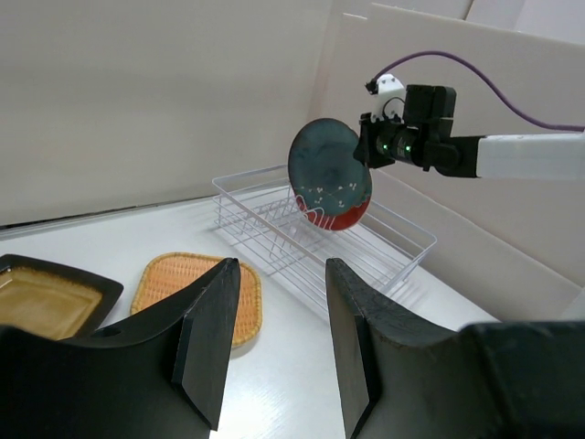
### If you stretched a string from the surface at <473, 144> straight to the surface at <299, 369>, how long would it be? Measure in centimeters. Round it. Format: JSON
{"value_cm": 40}

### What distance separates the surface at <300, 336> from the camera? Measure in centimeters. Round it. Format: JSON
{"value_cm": 59}

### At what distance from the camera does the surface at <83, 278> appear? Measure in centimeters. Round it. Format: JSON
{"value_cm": 54}

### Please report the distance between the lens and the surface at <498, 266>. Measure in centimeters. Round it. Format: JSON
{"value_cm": 79}

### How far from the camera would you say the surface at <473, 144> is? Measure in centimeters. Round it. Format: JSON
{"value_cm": 48}

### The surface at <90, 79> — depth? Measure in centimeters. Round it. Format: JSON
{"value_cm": 61}

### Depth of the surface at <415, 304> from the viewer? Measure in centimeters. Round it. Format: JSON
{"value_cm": 75}

